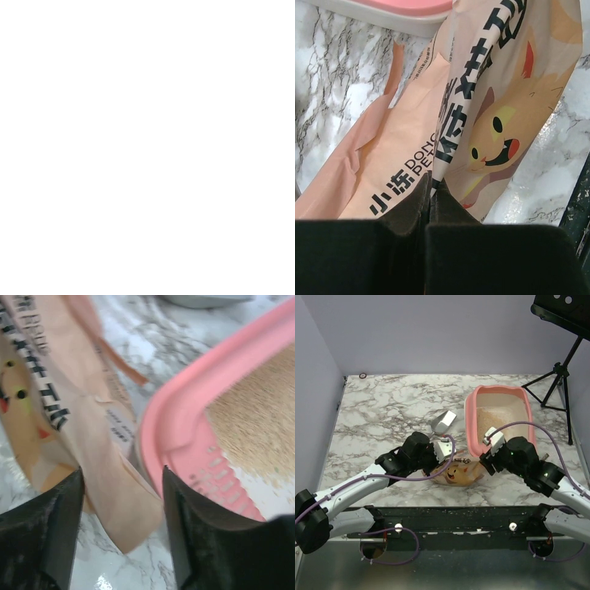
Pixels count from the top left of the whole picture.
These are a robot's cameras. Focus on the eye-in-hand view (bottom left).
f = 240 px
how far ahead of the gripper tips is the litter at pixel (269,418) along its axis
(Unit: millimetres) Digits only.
156

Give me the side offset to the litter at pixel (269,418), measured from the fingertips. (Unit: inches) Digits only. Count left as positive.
-7.7

